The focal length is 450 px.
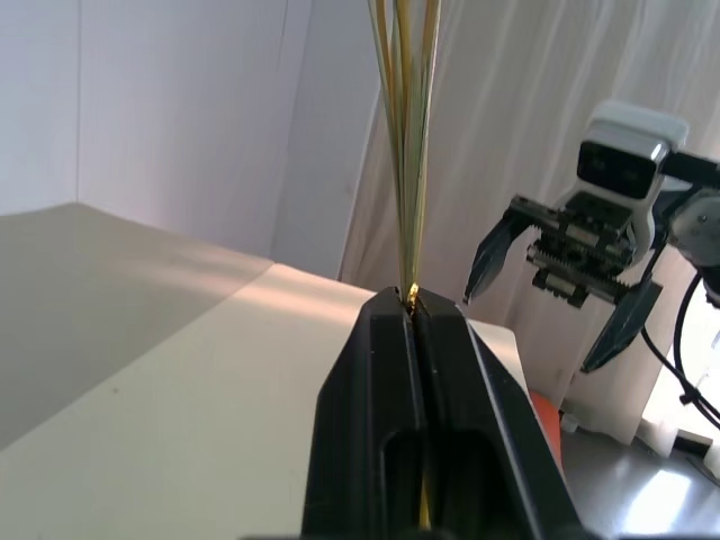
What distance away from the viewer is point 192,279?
0.64 meters

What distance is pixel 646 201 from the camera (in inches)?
9.59

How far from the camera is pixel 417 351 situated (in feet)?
0.23

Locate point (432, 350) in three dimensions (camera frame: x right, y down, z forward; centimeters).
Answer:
(1.1, 1.2, 7.0)

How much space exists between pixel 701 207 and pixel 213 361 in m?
0.44

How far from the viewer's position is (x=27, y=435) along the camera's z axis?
1.034 feet

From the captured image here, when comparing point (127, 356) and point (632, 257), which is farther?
point (127, 356)

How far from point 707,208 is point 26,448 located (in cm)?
49.0

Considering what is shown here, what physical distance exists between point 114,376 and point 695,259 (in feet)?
1.58

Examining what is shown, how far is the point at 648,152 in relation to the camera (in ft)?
0.72

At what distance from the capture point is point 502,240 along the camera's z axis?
272mm

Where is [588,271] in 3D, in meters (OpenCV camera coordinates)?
(0.140, -0.001, 0.270)

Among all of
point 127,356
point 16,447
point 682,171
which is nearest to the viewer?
point 682,171

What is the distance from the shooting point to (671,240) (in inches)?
12.06

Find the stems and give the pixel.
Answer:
(405, 135)

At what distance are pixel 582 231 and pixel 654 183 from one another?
4.4cm

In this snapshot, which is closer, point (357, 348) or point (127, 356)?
point (357, 348)

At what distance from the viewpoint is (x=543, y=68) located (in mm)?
1198
